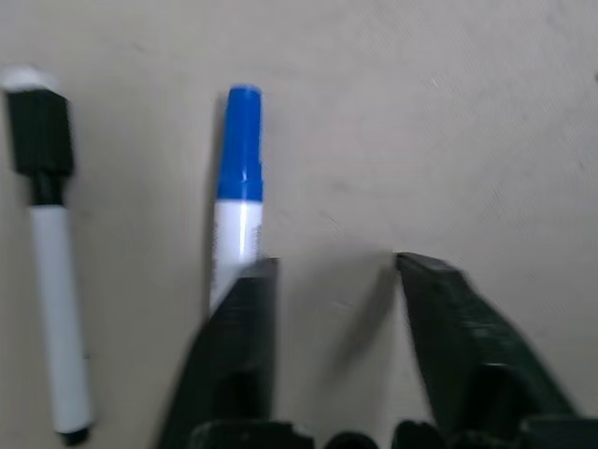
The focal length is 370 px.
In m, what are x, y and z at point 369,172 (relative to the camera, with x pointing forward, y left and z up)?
(0.109, -0.021, 0.016)

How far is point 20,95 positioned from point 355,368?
0.13 m

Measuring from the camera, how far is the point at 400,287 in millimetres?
113

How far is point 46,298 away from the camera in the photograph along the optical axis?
0.11m

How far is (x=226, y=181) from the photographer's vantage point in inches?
4.13

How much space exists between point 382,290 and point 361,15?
0.268 ft

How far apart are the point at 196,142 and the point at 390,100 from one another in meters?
0.06

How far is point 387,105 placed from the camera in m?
0.11

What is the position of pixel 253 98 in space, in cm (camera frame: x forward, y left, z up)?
(10.5, 1.3, 3.6)

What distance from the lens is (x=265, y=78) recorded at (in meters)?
0.11

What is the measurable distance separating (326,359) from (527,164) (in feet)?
0.28

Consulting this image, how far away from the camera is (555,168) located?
0.359ft

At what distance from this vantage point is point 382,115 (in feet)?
0.36

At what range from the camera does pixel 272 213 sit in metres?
0.11

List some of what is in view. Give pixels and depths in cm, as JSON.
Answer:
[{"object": "blue-capped marker", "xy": [235, 214], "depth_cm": 10.5}, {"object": "black-capped marker", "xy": [47, 243], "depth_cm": 10.8}]
